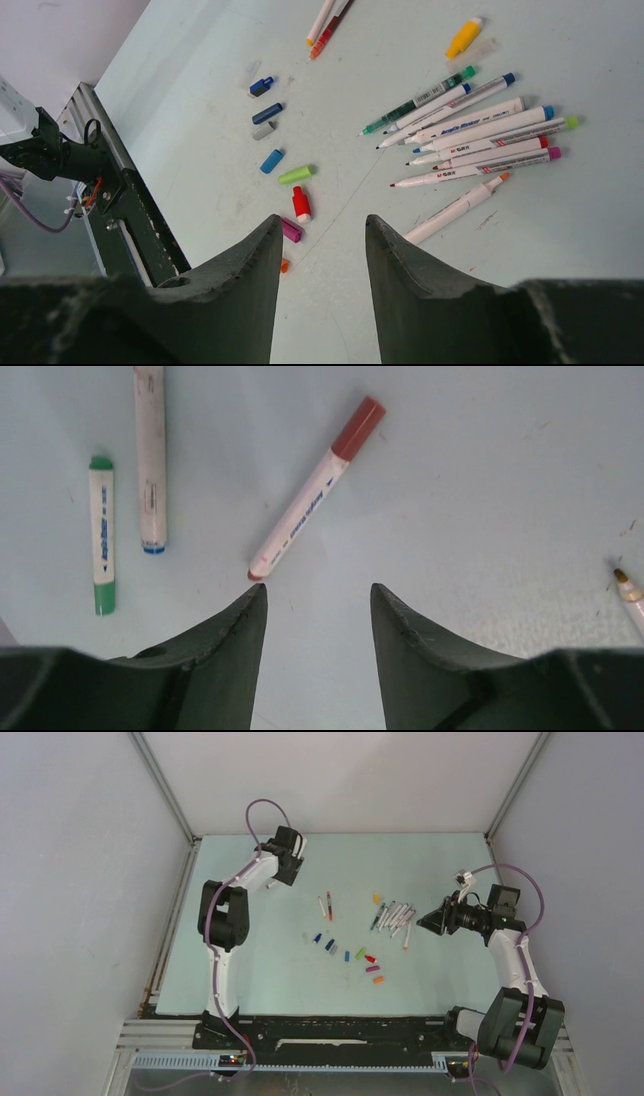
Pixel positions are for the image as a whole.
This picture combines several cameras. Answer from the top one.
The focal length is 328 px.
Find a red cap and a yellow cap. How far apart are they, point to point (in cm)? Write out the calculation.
Red cap: at (301, 203), depth ≈ 34.5 cm
Yellow cap: at (464, 38), depth ≈ 29.9 cm
Offset in the image plane ≈ 21.9 cm
Depth offset = 34.5 − 29.9 = 4.6 cm
Distance = √(offset in the image plane² + depth offset²) = √(21.9² + 4.6²) = 22.4 cm
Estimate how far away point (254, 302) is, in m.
0.092
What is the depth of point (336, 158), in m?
0.350
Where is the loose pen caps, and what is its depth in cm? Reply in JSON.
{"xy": [296, 175], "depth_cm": 36.0}
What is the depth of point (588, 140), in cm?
24.1
